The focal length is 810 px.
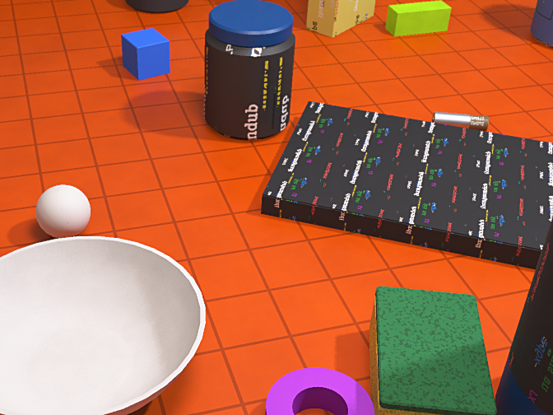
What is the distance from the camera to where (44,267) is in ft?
1.735

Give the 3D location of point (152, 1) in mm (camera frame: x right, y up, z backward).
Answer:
(-145, 242, -941)

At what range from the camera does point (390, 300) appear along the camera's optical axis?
0.508m

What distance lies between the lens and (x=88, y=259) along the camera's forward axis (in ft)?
1.760

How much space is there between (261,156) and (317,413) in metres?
0.286

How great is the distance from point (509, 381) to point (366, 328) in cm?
10.7

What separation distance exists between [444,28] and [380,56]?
0.371 ft

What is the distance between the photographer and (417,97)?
816 millimetres

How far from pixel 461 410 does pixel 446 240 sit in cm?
19.2

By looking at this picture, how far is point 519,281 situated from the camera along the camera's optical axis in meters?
0.592

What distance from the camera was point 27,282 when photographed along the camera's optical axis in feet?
1.716

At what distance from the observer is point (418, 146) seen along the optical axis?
70.2cm

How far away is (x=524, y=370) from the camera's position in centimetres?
44.8

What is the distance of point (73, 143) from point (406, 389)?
15.56 inches

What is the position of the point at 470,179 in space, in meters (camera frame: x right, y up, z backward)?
(0.158, 0.023, -0.664)

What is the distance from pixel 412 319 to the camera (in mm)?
495

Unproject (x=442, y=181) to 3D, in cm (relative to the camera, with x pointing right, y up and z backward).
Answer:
(13.5, 2.1, -66.0)

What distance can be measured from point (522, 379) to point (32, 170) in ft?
1.399
